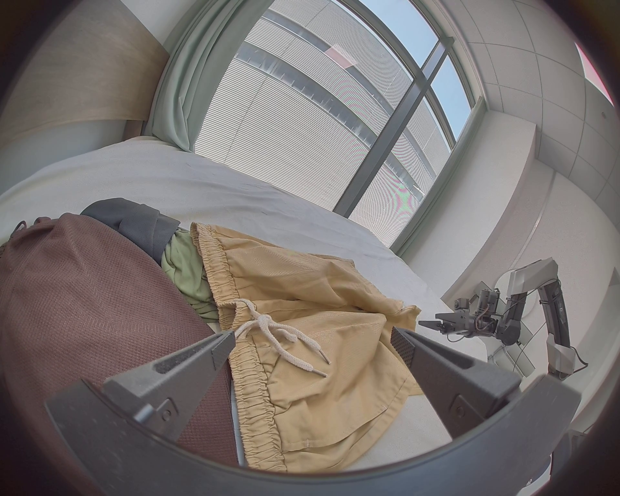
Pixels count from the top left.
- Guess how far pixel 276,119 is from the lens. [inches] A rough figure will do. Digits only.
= 36
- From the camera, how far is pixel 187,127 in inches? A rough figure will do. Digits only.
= 26
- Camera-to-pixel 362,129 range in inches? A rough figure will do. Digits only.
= 47
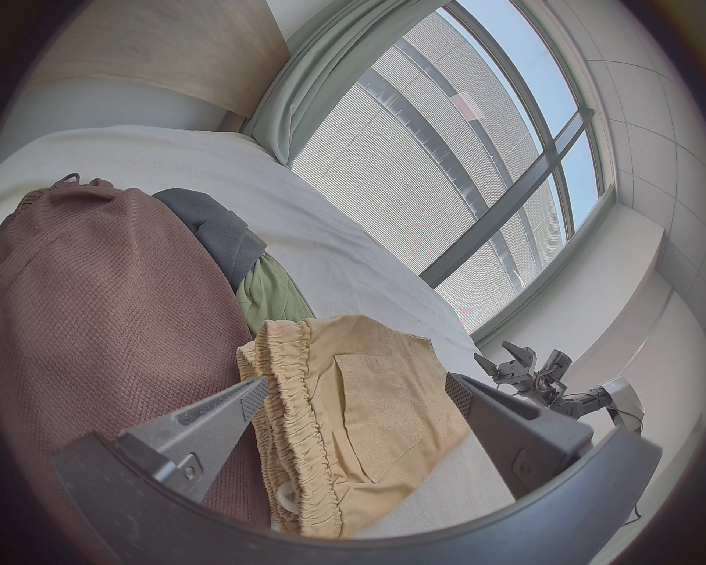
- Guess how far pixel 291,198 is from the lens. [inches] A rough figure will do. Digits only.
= 21
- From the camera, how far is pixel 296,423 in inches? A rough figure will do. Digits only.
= 4
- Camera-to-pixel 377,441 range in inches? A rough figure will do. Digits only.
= 6
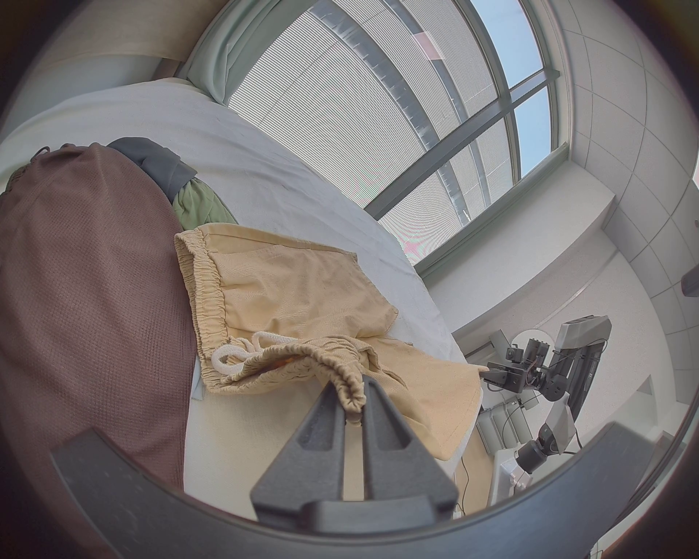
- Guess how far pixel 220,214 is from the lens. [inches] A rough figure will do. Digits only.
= 9
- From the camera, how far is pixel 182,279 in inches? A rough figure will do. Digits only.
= 6
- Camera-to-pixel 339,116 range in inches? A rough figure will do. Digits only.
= 36
